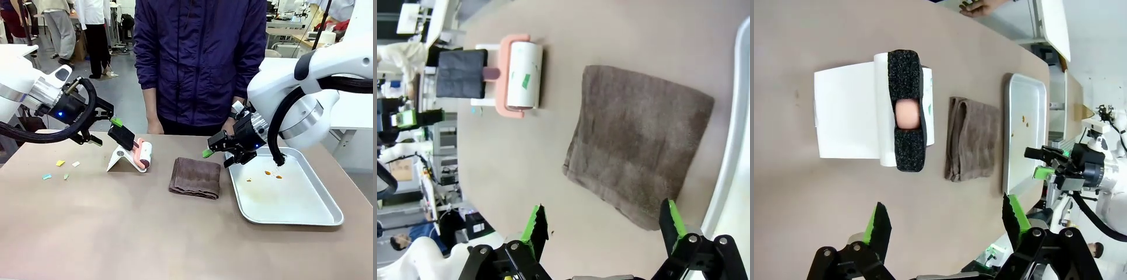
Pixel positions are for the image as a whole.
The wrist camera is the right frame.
<question>Depth of the black foam handle at 906,111 from the viewer? Round it.</question>
<answer>5 inches</answer>
<question>Looking at this photo, would you say the surface at 980,145 is nearer to the camera than the white stand at 848,119?</question>
<answer>Nope</answer>
<question>How distant is the black foam handle at 906,111 from the white stand at 848,119? Round it.</question>
<answer>4 inches</answer>
